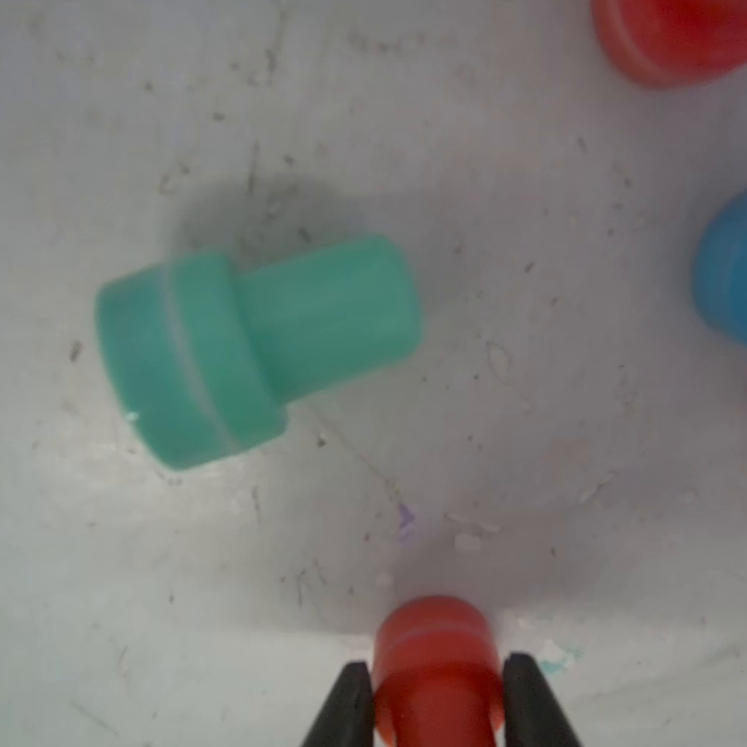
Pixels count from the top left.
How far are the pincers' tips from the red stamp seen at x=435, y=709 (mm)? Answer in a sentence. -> The gap from the gripper tips to the red stamp seen at x=435, y=709 is around 13 mm.
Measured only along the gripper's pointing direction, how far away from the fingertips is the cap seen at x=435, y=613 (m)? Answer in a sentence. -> To be level with the cap seen at x=435, y=613, the gripper must still advance 0.011 m.
